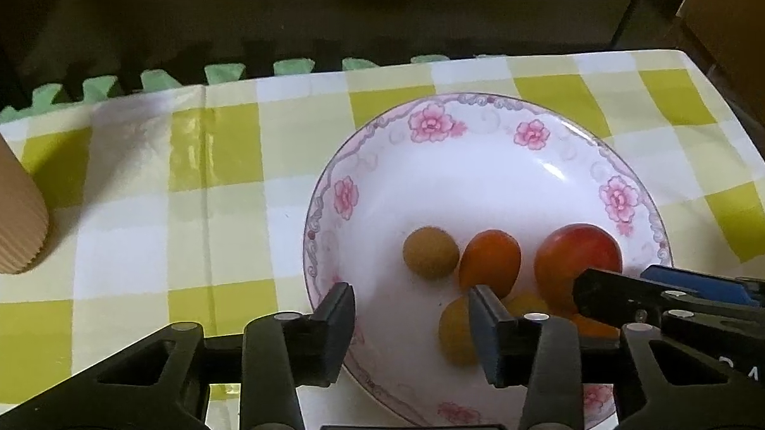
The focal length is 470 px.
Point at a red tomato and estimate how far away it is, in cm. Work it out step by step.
Position in the image: (575, 248)
Edges: (540, 293), (607, 233)
Apparent size = √((607 - 540)² + (293 - 233)²) = 90 px
Physical size ≈ 4.2 cm
Depth = focal length × physical size / apparent size = 470 × 4.2 / 90 = 21.9 cm
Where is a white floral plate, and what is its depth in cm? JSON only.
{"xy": [459, 162], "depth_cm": 26.0}
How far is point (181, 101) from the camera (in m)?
0.27
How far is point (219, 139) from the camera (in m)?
0.26
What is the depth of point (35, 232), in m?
0.19
